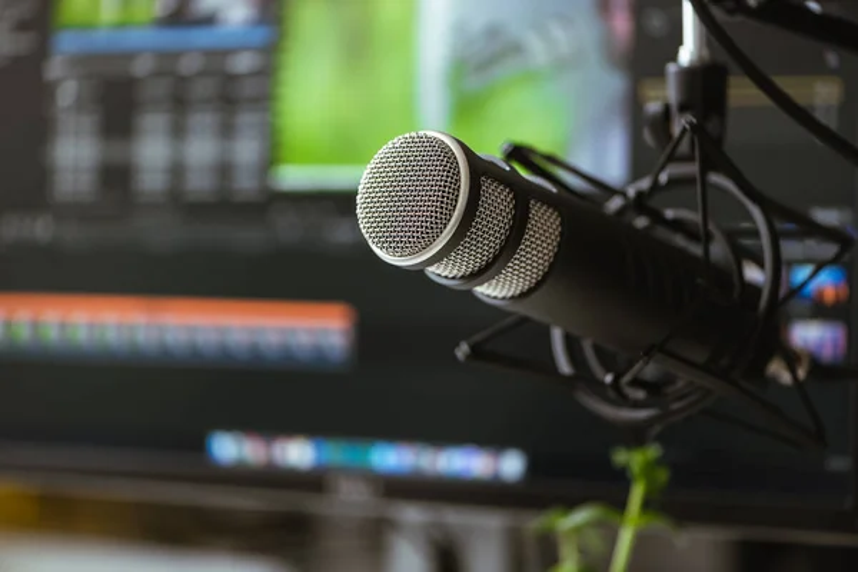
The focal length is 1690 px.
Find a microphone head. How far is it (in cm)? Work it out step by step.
Position in the image: (438, 209)
Edges: (365, 172), (551, 262)
Apparent span = sqrt((551 - 365)**2 + (262 - 172)**2) = 207 px
Actual span ~ 7.6 cm
Distance = focal length * actual span / apparent span = 1690 * 7.6 / 207 = 62.0 cm
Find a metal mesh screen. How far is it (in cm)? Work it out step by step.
Position in the image: (408, 195)
Edges: (385, 253), (432, 136)
Apparent span = sqrt((432 - 385)**2 + (253 - 136)**2) = 126 px
Actual span ~ 4.6 cm
Distance = focal length * actual span / apparent span = 1690 * 4.6 / 126 = 61.7 cm
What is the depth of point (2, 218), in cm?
132.1
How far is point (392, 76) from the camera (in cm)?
119.8
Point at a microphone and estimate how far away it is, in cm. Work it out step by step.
Position in the image: (556, 258)
Edges: (362, 178), (777, 349)
Apparent span = sqrt((777 - 362)**2 + (349 - 178)**2) = 449 px
Actual span ~ 17.5 cm
Distance = focal length * actual span / apparent span = 1690 * 17.5 / 449 = 65.9 cm
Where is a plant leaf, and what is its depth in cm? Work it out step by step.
Position in the image: (589, 516)
Edges: (556, 524), (619, 512)
Apparent span = sqrt((619 - 556)**2 + (524 - 512)**2) = 64 px
Actual span ~ 3.6 cm
Distance = focal length * actual span / apparent span = 1690 * 3.6 / 64 = 95.1 cm
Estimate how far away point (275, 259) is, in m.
1.240
